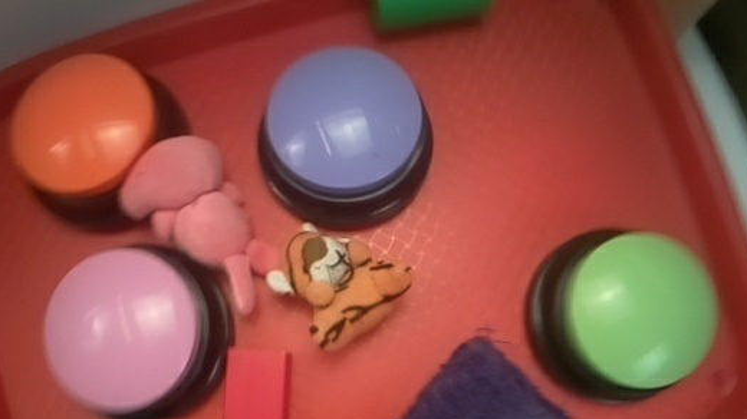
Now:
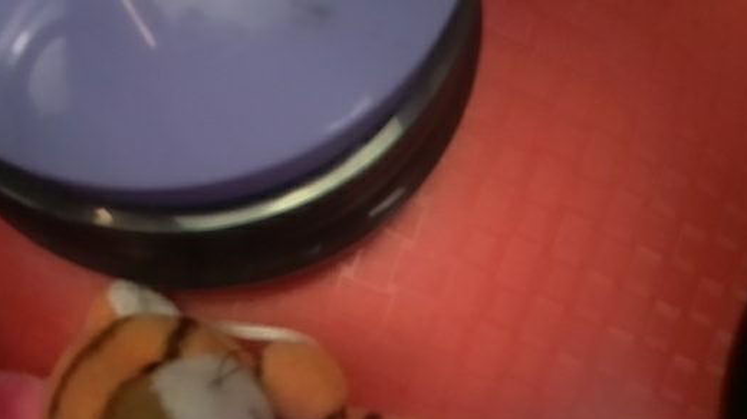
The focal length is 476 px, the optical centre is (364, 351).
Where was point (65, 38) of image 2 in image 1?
[318, 150]
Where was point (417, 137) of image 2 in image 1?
[402, 186]
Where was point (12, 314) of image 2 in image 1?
[267, 226]
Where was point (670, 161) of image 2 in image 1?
[508, 207]
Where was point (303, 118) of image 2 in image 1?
[370, 176]
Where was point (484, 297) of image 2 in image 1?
[426, 246]
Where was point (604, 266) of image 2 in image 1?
[474, 242]
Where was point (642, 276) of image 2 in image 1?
[491, 248]
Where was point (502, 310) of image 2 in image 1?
[432, 251]
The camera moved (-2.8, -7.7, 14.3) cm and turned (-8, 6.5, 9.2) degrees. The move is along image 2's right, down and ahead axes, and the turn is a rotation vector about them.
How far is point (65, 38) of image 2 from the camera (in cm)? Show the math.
Same point in image 1: (318, 150)
Lens distortion: too large to triangulate
Depth by eye ~ 4.4 cm
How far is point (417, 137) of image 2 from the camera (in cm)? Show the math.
Same point in image 1: (402, 186)
Lens distortion: small
Without the rotation = (402, 186) rotated by (8, -6.5, -9.2) degrees = (315, 107)
Parallax in x = 315 - 417 = -102 px
Pixels from centre = 315 - 364 = -49 px
Depth = (focal length * move right - pixels from centre * move ahead) / parallax = (476 * (-2.8) - (-49) * 14.3) / (-102) = (-1332.8 - (-700.7)) / (-102) = -632.1 / (-102) = 6.2 cm
